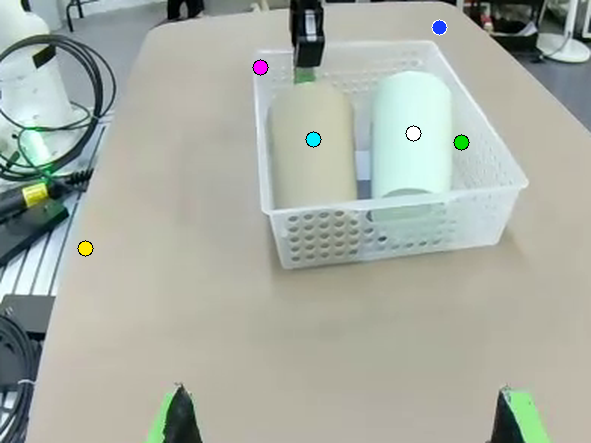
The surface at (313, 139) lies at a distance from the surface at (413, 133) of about 8.5 cm.
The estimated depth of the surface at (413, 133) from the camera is 45.8 cm.
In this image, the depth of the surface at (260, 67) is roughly 59.7 cm.
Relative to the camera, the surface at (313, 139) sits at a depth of 46.2 cm.
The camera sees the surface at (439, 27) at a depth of 88.7 cm.
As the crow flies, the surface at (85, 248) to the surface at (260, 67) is 27.2 cm.
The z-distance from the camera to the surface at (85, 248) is 49.7 cm.
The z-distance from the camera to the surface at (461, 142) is 53.0 cm.
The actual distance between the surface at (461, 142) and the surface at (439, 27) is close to 44.7 cm.
